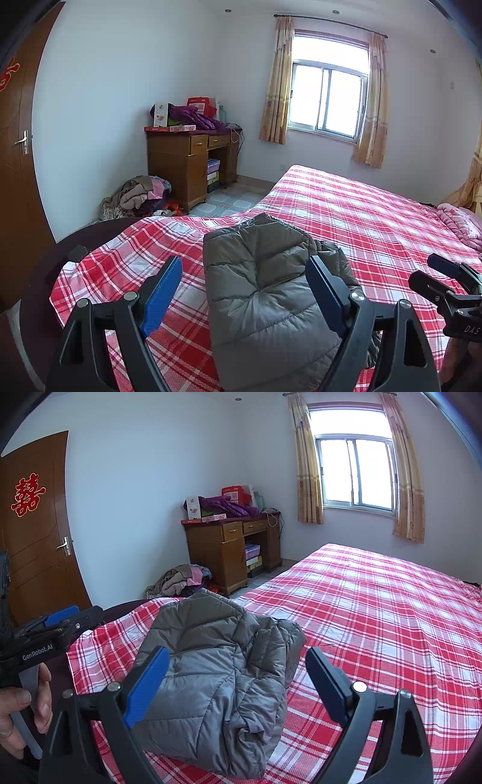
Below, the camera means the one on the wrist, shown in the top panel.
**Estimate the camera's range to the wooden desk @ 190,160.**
About 155.5 cm.

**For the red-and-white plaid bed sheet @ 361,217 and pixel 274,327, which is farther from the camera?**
My answer is the red-and-white plaid bed sheet @ 361,217.

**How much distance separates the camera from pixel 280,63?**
Looks like 177.1 cm.

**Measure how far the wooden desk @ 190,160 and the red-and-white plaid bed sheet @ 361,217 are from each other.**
Around 138.3 cm, point to point.

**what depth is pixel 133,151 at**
That's 150.3 cm.

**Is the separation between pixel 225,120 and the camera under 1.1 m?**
no

